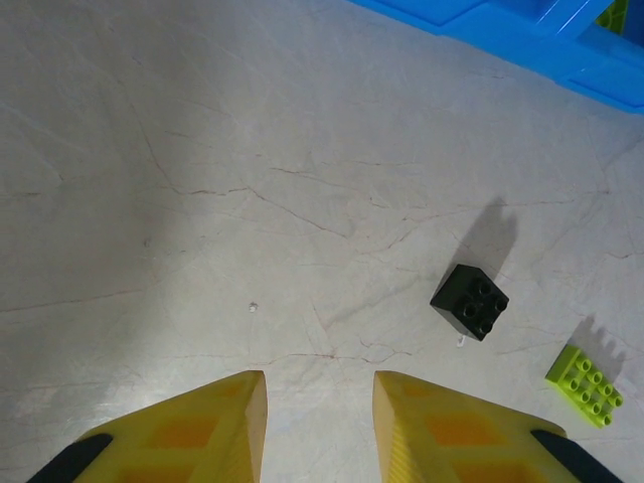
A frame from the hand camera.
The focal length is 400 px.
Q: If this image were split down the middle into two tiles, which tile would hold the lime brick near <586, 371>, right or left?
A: right
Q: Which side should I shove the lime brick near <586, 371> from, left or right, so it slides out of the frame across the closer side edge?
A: left
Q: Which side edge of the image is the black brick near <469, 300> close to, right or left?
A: right
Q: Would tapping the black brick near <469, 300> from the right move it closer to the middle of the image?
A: yes
